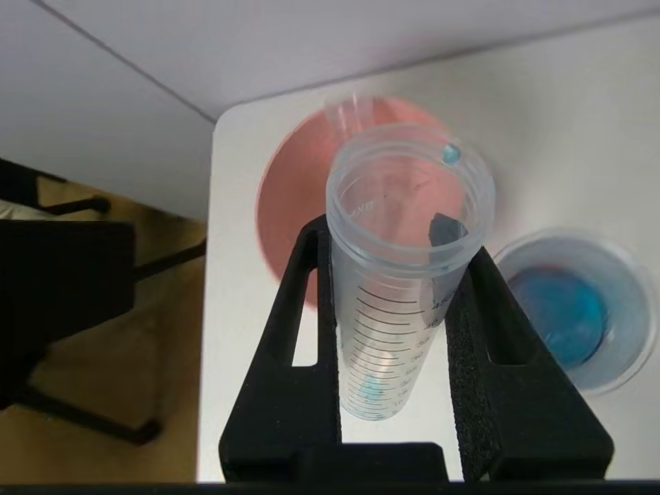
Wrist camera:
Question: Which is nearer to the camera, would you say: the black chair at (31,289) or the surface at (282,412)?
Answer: surface at (282,412)

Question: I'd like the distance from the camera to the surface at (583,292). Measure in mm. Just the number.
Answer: 294

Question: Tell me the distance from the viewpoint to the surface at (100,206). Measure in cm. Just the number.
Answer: 158.7

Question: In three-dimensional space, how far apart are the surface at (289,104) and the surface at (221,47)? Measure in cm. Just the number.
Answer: 8.7

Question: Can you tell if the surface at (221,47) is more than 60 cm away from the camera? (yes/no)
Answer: No

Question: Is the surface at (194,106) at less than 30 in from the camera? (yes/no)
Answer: Yes

